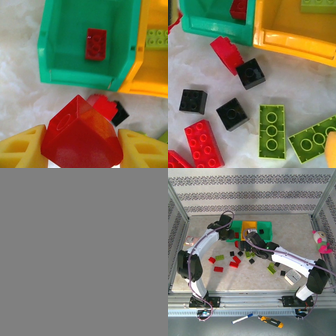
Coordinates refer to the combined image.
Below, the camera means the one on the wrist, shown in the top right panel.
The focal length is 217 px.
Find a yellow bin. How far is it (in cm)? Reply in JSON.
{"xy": [301, 45], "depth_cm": 27.6}
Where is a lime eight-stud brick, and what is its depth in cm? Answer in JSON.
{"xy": [324, 0], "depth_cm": 31.0}
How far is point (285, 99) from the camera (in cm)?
29.5
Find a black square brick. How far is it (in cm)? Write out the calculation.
Position in the image: (250, 73)
Opposite edges: (244, 62), (256, 85)
Apparent size = √((256 − 244)² + (85 − 62)²) = 26 px
True size ≈ 3.5 cm
Depth = focal length × true size / apparent size = 217 × 3.5 / 26 = 29.2 cm
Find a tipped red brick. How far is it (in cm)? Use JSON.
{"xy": [226, 54], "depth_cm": 27.4}
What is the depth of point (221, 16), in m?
0.374
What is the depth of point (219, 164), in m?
0.267
